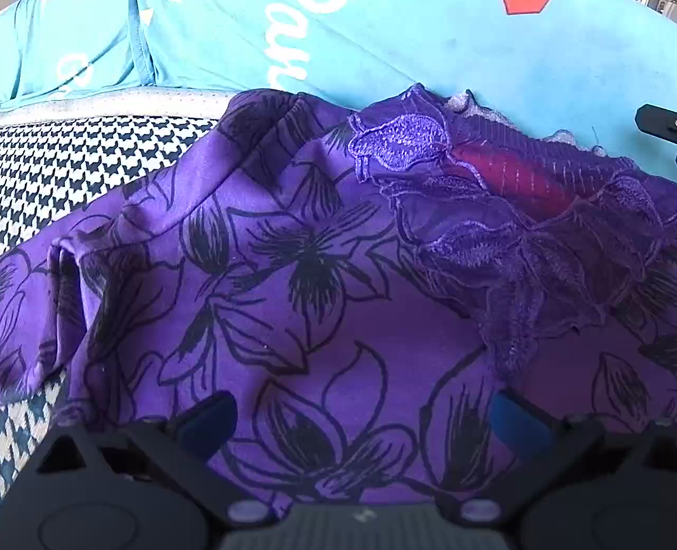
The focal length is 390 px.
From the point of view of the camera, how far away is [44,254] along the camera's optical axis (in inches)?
8.23

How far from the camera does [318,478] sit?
14.0 centimetres

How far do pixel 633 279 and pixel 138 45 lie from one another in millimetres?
457

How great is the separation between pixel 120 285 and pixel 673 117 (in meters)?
0.294

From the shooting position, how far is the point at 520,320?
7.02 inches

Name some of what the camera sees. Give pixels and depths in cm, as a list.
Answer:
- purple blouse [334, 277]: 19.1 cm
- houndstooth seat [39, 167]: 28.4 cm

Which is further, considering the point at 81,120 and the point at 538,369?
the point at 81,120

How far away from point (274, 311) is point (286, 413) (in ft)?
0.159

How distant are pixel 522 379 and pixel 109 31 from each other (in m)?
0.475

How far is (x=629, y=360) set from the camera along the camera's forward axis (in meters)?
0.161

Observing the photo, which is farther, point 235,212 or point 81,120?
point 81,120

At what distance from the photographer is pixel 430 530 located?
52mm

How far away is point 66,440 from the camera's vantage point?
7.3 centimetres

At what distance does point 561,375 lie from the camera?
0.523ft

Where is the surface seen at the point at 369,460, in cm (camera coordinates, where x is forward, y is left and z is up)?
(14.4, -1.2, -7.4)

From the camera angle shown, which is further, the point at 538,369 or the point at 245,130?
the point at 245,130

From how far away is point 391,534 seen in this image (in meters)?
0.052

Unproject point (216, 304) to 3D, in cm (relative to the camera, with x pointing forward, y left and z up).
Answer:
(18.5, 6.0, -1.4)
